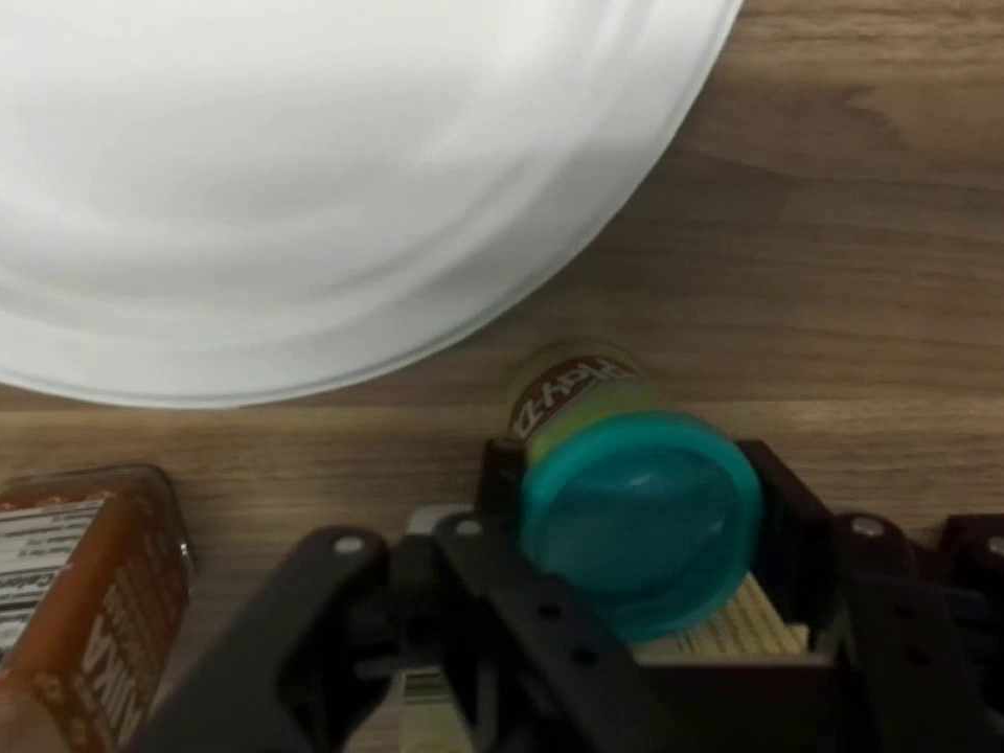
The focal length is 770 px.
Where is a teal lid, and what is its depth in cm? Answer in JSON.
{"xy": [642, 493], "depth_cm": 14.6}
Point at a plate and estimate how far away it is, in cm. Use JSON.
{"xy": [177, 205], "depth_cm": 16.5}
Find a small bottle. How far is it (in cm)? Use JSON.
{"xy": [9, 660], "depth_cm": 13.6}
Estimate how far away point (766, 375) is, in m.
0.196
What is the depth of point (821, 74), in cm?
16.4
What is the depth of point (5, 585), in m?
0.155
